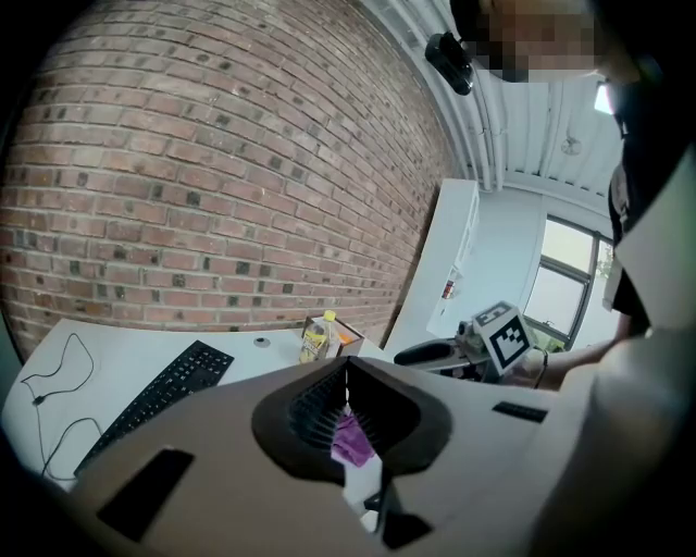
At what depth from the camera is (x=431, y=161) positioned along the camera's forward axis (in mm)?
1037

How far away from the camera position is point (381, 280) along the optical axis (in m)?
1.048

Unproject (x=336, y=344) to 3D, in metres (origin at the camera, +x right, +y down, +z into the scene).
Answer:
(-0.031, 0.189, 0.440)

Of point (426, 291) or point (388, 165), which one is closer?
point (388, 165)

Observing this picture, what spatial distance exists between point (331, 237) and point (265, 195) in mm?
307

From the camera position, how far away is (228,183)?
0.370 meters

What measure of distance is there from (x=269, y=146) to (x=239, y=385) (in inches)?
23.56

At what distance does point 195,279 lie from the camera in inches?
15.25

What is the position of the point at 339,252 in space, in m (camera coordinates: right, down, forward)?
(-0.036, -0.110, 0.742)

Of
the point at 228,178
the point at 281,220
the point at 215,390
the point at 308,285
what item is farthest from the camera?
the point at 308,285

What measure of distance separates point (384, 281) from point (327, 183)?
0.712 metres

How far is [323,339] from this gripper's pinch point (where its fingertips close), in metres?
0.334

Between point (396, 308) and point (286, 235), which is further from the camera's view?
point (396, 308)

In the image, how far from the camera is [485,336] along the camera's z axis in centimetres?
15.8

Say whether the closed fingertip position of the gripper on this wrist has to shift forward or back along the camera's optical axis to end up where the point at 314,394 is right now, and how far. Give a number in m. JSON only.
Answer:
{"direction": "back", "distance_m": 0.039}

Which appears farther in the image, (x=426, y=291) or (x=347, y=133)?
(x=426, y=291)

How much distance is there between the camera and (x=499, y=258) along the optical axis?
1661 millimetres

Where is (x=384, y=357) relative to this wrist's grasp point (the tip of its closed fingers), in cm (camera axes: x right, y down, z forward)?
(14.8, 28.9, 53.7)

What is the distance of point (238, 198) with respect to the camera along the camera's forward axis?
0.405m

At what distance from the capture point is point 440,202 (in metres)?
1.135

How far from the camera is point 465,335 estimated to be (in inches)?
8.21

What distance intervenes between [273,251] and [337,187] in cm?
35.9

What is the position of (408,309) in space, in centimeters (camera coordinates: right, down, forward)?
(47.6, 25.7, 123.2)

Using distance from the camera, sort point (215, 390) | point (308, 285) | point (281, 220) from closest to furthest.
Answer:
point (215, 390), point (281, 220), point (308, 285)

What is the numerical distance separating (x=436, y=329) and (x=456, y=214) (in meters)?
0.895

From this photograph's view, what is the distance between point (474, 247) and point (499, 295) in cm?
70.9

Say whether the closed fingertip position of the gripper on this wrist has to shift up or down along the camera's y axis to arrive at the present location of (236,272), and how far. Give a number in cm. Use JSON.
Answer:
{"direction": "up", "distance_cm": 6.8}
